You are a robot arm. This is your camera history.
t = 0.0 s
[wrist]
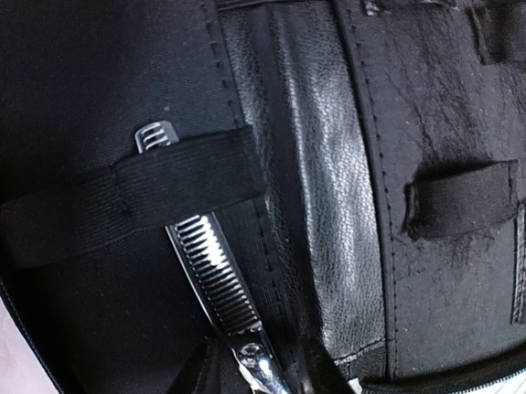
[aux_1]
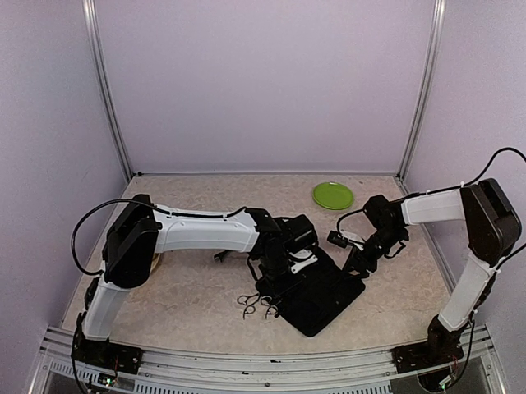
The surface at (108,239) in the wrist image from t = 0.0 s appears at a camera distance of 0.077 m.
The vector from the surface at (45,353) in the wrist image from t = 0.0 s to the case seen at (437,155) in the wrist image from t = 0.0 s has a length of 0.137 m.
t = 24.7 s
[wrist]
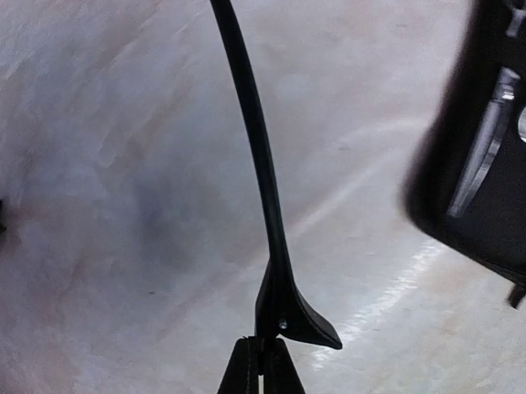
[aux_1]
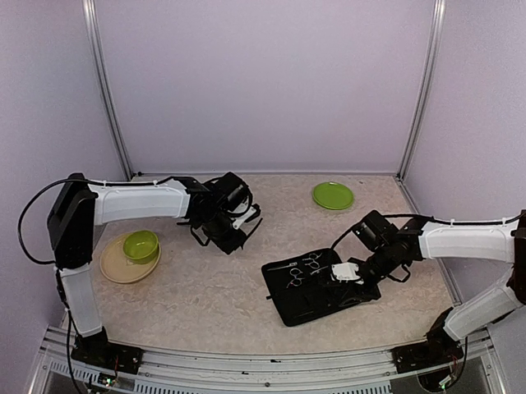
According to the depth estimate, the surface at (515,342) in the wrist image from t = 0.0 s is 0.103 m from the camera.
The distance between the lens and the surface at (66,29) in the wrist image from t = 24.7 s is 0.154 m.
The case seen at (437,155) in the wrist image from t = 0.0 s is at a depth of 0.086 m.
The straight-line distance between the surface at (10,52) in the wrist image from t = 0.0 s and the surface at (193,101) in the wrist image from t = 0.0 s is 0.062 m.
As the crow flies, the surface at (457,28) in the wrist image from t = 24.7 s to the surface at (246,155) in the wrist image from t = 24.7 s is 0.136 m.
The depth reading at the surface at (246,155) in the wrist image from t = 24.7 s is 0.154 m.
